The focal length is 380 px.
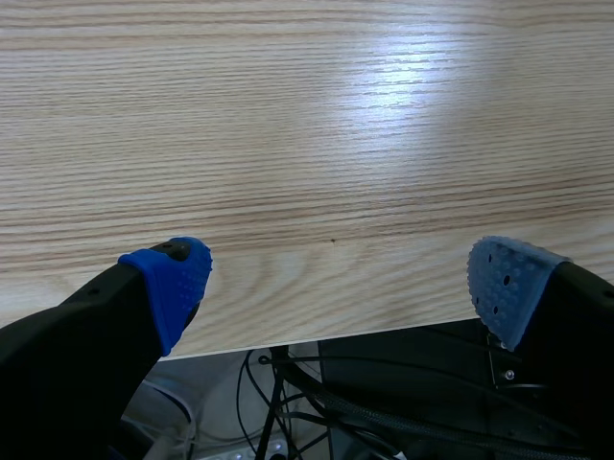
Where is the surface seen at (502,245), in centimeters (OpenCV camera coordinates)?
(5.2, 0.2, 10.1)

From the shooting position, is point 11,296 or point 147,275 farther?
point 11,296

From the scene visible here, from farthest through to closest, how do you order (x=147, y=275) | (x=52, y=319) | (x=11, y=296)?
(x=11, y=296)
(x=147, y=275)
(x=52, y=319)

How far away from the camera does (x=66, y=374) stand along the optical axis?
0.222 ft

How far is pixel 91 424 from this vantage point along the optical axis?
7.5 centimetres

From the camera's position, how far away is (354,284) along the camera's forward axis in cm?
14.6

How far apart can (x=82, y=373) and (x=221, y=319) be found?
0.069 meters

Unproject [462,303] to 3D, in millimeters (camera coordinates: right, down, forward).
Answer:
(61, 26, 151)

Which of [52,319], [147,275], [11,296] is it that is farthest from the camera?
[11,296]

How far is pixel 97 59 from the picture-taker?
14.2 centimetres

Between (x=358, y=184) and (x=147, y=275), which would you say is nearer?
(x=147, y=275)

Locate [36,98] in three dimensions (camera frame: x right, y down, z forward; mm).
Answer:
(-101, -52, 139)

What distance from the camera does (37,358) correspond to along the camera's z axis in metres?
0.062

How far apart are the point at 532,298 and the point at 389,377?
273 mm

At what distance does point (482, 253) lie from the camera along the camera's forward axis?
0.365 ft

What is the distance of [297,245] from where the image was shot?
0.476ft

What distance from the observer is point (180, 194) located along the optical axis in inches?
5.58

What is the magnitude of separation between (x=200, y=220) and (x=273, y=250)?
30mm

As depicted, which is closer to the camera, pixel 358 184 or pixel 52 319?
pixel 52 319

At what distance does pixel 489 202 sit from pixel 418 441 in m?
0.286

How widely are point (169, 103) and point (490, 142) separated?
131mm

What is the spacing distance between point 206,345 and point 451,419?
0.297 metres

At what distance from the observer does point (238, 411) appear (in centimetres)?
82.2
